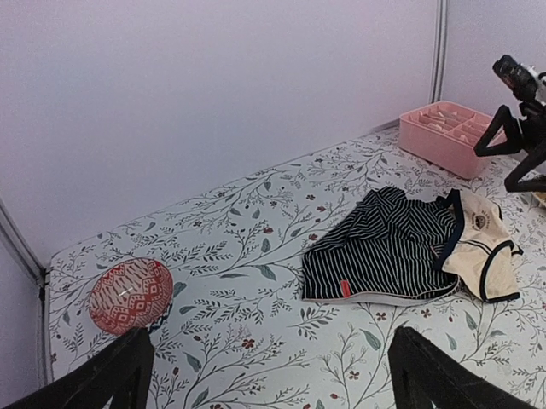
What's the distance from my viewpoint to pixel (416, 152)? I'd say 63.9cm.
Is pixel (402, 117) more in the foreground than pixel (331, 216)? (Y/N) N
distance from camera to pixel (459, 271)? Approximately 32.6cm.
